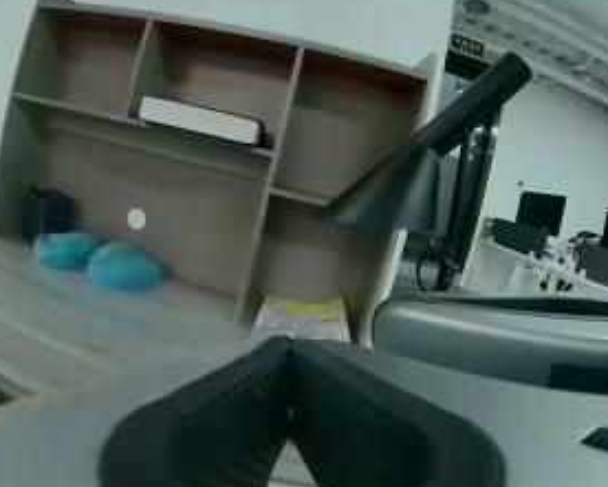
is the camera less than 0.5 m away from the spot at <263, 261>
No
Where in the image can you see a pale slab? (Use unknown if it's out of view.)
<199, 122>
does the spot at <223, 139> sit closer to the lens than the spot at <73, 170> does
Yes
